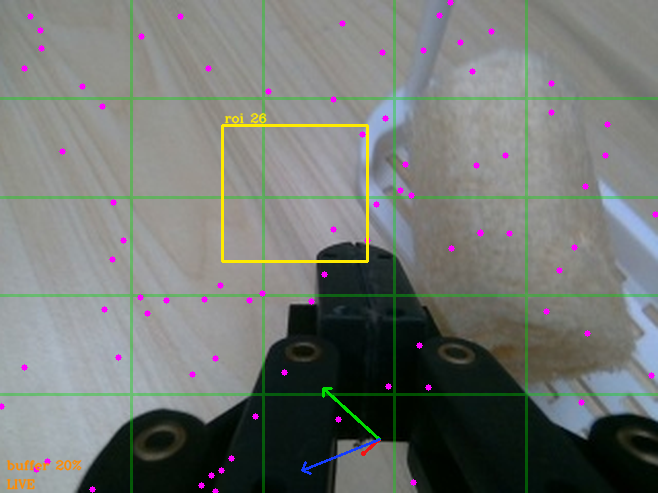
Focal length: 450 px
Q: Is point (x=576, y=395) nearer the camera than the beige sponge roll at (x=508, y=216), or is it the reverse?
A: The beige sponge roll at (x=508, y=216).
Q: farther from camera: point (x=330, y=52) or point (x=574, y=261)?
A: Point (x=330, y=52).
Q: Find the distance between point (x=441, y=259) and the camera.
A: Approx. 11 cm.
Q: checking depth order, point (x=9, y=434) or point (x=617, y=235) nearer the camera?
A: Point (x=9, y=434).
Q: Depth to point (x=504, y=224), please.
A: Approx. 11 cm.
